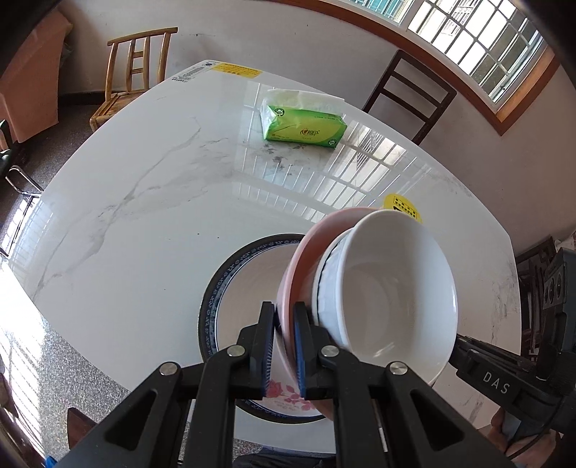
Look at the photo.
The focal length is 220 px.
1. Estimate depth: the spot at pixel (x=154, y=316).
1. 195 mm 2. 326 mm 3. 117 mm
1
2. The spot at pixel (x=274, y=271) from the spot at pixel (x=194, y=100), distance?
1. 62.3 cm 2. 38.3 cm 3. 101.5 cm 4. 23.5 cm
2
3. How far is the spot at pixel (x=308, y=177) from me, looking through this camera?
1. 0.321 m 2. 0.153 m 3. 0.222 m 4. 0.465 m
1
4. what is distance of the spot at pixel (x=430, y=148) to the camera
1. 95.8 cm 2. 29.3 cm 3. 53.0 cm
1
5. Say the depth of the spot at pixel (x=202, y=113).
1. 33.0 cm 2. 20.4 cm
1
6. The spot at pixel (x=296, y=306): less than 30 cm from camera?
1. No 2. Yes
2
